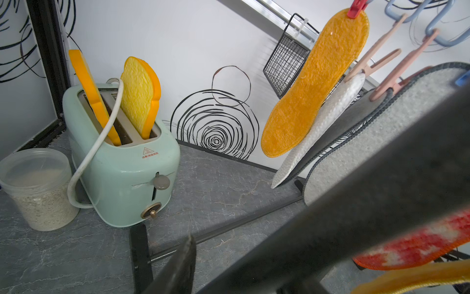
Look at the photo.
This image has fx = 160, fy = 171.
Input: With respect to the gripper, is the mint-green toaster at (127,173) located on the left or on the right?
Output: left
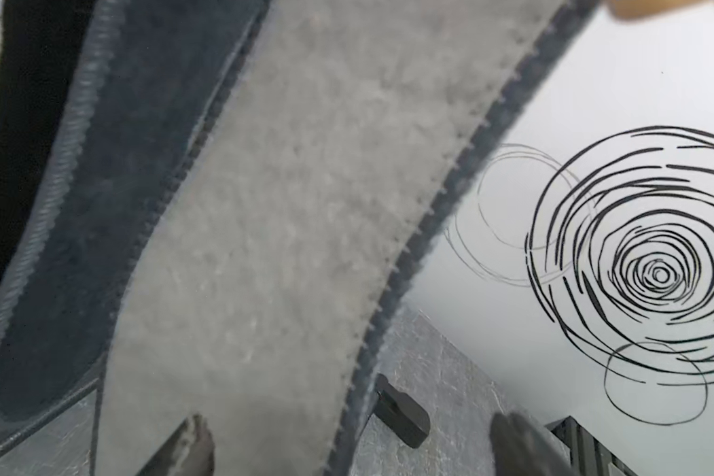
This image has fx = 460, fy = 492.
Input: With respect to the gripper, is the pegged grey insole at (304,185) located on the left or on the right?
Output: left
